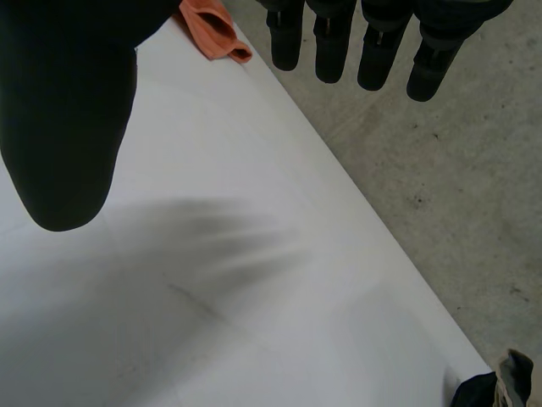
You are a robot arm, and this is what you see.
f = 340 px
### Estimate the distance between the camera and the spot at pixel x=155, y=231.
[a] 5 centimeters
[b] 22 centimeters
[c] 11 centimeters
[b]

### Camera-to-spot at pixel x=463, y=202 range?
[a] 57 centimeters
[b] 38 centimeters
[a]

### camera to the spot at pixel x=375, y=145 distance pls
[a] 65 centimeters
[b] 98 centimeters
[a]

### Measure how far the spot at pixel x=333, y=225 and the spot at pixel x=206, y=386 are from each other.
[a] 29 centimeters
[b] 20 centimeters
[a]

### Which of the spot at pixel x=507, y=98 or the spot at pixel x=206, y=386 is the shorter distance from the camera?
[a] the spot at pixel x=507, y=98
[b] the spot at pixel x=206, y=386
[b]

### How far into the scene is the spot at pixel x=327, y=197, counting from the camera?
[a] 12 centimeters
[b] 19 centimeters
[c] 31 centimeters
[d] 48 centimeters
[d]

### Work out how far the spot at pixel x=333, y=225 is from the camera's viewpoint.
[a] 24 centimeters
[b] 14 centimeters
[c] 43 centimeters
[c]

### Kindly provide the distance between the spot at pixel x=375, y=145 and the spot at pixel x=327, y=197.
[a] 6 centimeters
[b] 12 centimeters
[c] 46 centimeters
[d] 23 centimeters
[d]

